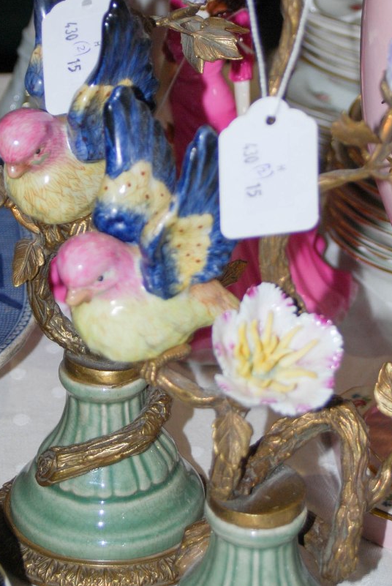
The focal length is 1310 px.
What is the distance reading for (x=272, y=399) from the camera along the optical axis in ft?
1.94

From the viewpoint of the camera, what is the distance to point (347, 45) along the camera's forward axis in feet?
3.57

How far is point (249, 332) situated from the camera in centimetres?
59

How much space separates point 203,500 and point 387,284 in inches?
11.5

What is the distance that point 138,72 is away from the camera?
0.71 meters

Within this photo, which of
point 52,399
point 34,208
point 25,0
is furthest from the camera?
point 25,0

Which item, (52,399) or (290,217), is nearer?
(290,217)

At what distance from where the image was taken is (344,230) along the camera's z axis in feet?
3.45

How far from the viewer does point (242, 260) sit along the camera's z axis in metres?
0.76

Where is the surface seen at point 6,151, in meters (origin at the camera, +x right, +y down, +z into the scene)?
(-0.10, -0.08, 0.70)

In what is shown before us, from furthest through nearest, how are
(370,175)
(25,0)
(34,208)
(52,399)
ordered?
(25,0), (52,399), (34,208), (370,175)

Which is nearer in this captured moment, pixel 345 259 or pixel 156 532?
pixel 156 532

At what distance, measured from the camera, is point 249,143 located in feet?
1.88

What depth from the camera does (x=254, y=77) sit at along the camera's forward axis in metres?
1.12

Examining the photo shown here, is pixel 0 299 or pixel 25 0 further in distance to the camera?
pixel 25 0

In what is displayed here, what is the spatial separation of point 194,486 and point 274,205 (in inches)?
11.4

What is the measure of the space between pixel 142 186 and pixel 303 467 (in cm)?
32

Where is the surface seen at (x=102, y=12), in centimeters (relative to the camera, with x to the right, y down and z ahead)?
(-5, -15, 70)

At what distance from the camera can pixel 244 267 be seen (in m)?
0.76

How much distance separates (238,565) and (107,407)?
155 mm

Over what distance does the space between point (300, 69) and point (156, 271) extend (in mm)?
553

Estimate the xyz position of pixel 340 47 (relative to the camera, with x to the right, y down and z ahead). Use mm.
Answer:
(122, -207, 1095)

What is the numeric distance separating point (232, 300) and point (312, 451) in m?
0.28
